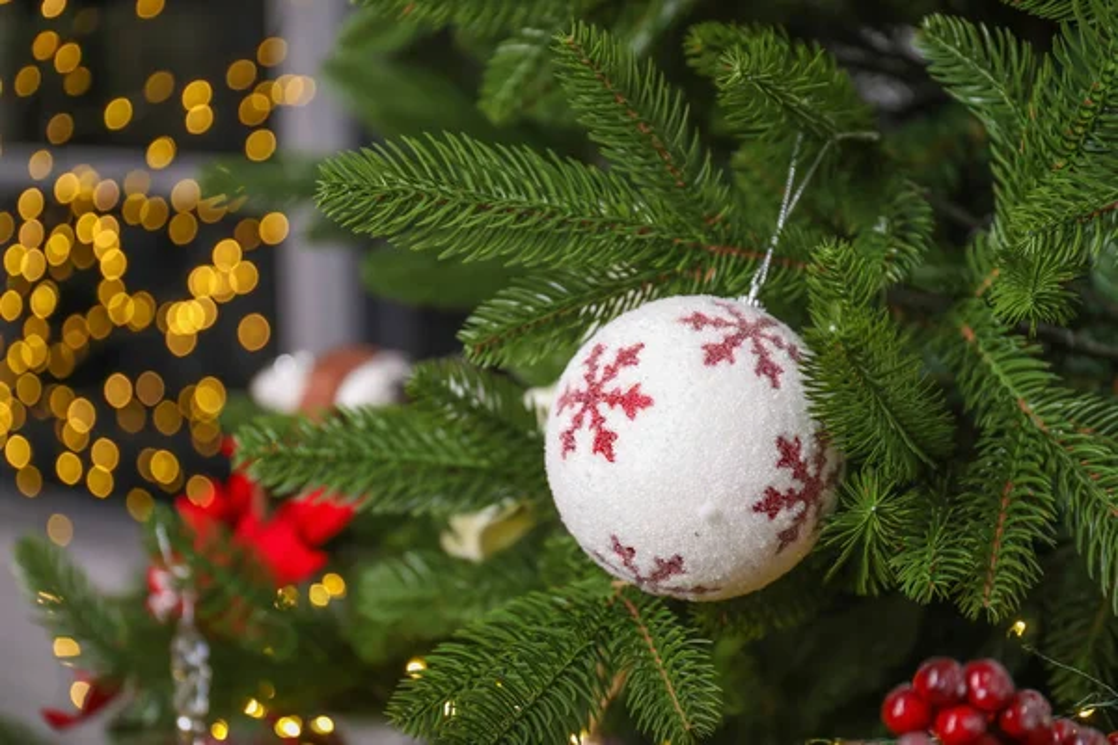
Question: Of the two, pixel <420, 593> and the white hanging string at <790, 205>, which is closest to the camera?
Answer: The white hanging string at <790, 205>

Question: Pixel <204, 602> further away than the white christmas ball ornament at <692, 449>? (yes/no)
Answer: Yes

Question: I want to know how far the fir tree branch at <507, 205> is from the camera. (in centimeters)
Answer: 48.3 cm

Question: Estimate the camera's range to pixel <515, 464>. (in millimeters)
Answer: 557 mm

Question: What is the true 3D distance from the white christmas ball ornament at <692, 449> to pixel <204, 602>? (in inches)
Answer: 10.8 in

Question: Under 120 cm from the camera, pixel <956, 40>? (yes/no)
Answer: Yes

